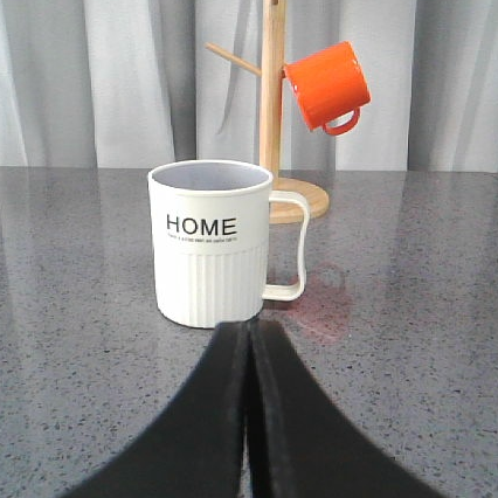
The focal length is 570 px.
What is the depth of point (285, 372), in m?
0.091
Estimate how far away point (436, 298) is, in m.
0.424
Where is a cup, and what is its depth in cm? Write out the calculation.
Location: (329, 85)
Endpoints: (298, 106), (363, 78)
Size in the image = √((363 - 298)² + (106 - 78)²) = 71 px
Real size ≈ 6.8 cm
Distance = focal length · real size / size in the image = 570 · 6.8 / 71 = 54.6 cm
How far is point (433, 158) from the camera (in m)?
0.764
